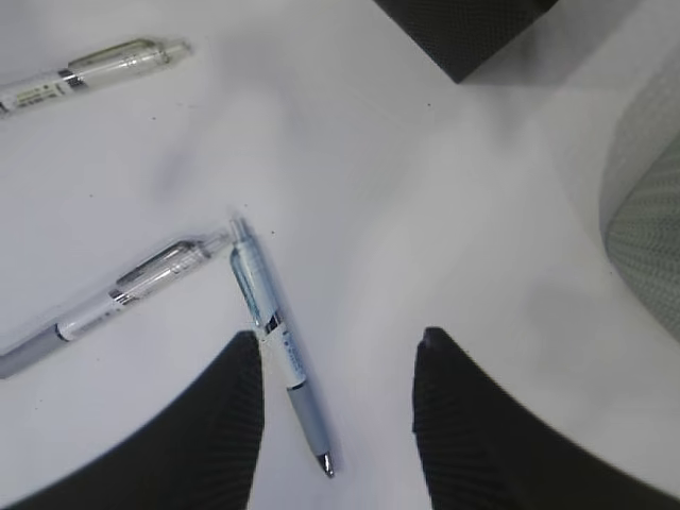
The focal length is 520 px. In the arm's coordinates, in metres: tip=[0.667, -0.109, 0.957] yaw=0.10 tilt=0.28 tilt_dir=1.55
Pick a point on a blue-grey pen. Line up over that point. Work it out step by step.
Blue-grey pen: at (278, 340)
Going straight down, the gripper lands at: (320, 236)
Offset right in the picture ~ -0.022 m
Offset up in the picture ~ -0.053 m
Picture right, in the arm's axes = (cos(yaw), sin(yaw)) = (cos(0.10), sin(0.10)) = (0.995, 0.100)
Picture up, in the arm's axes = (-sin(yaw), cos(yaw)) = (-0.100, 0.995)
Move = offset right * picture right + offset up * picture up = -0.022 * (0.995, 0.100) + (-0.053) * (-0.100, 0.995) = (-0.017, -0.055) m
Target = tip + move = (0.667, -0.109) + (-0.017, -0.055) = (0.650, -0.164) m
Length of the move = sqrt((-0.017)**2 + (-0.055)**2) = 0.058 m
Lined up already (within 0.02 m)? 0.058 >= 0.02, so no
